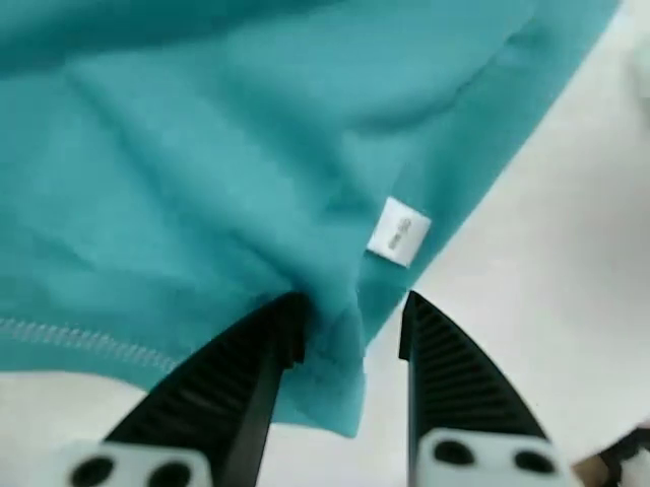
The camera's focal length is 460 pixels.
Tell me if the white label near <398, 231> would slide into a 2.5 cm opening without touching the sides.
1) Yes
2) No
1
